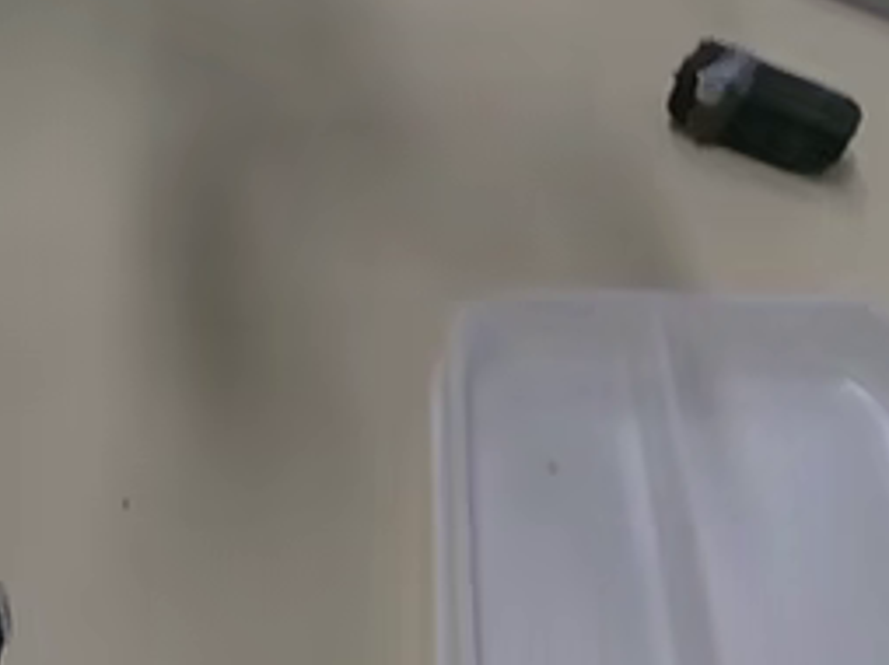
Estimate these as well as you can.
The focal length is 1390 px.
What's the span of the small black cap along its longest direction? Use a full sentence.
Tip to tip, the small black cap measures about 3.8 cm.
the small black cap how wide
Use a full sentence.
The breadth of the small black cap is about 1.8 cm.
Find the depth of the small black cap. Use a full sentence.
Measured from the camera, the small black cap is 28.8 cm away.
